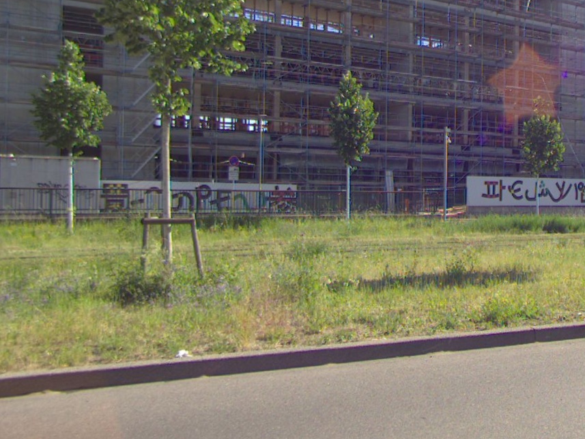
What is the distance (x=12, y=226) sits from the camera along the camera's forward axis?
22989 mm

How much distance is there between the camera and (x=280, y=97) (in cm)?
5272

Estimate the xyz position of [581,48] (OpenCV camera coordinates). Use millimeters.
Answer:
(26722, -15262, 58089)

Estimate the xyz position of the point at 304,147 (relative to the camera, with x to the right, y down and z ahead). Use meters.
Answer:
(0.94, -4.80, 46.74)

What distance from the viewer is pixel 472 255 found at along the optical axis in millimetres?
13666

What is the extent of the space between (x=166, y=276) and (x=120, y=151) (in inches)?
1452

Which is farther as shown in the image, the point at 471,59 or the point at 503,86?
the point at 503,86

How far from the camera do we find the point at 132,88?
145ft

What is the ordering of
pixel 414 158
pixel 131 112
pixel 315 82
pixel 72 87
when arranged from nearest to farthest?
pixel 72 87 → pixel 131 112 → pixel 315 82 → pixel 414 158

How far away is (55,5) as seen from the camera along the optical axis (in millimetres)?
42399

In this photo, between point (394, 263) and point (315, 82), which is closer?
point (394, 263)

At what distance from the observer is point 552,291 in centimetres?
746

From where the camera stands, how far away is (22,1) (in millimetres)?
41830

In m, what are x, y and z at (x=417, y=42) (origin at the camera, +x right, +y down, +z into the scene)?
(9.40, -12.84, 49.46)

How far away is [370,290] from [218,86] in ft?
140

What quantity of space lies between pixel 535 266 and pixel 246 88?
134ft

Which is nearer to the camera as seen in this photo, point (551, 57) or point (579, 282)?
point (579, 282)

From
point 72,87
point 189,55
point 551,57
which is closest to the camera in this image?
point 189,55

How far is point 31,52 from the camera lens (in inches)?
1658

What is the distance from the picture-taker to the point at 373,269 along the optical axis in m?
11.5

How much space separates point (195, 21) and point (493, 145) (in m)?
48.4

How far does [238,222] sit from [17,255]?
9.38m

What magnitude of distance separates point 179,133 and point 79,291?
37517mm
